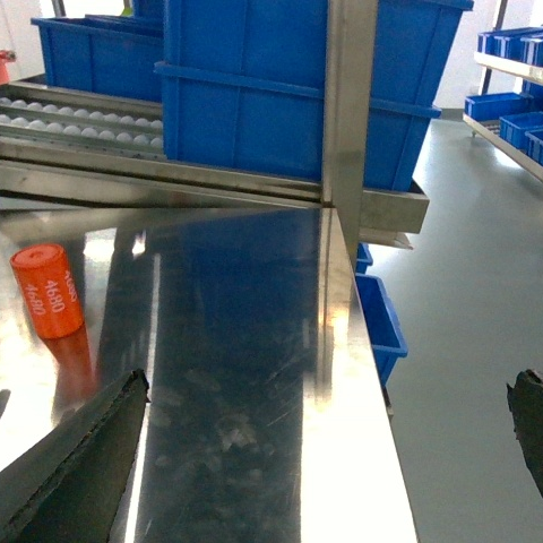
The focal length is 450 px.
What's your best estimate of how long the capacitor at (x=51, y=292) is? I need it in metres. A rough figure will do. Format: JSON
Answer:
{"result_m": 0.10}
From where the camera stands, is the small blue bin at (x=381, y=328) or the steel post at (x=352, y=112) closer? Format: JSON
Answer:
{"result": "steel post"}
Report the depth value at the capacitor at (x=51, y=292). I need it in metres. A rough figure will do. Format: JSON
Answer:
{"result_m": 0.42}
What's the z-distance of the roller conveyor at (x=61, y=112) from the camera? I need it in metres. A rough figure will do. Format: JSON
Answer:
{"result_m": 1.07}
